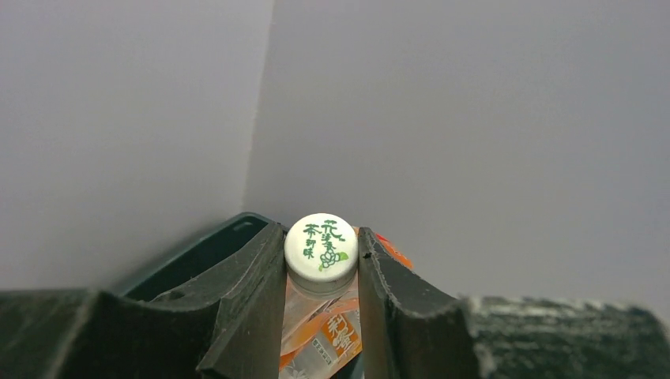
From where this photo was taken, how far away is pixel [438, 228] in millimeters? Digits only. 521
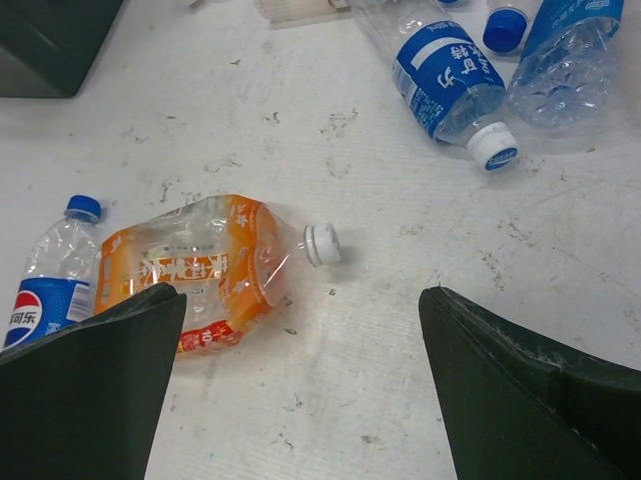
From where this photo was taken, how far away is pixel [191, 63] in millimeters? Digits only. 485
